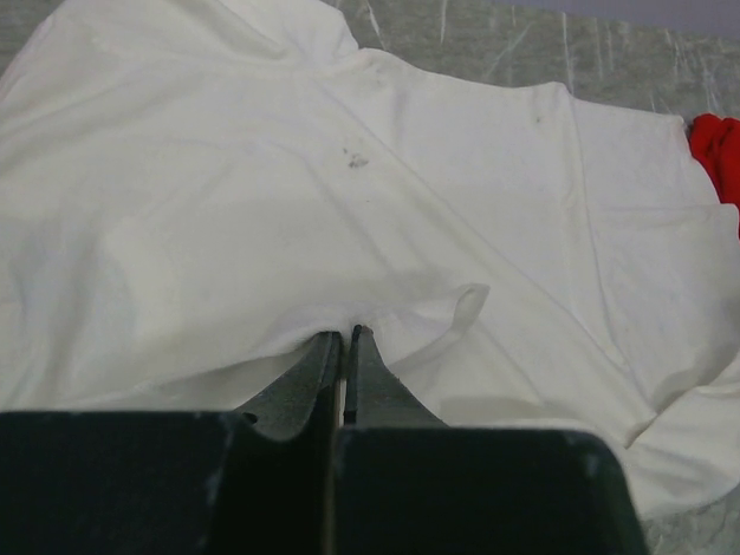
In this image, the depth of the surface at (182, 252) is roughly 29.7 cm.
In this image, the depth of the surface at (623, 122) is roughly 48.2 cm.
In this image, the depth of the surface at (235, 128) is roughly 33.7 cm.
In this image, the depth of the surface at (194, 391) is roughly 27.4 cm.
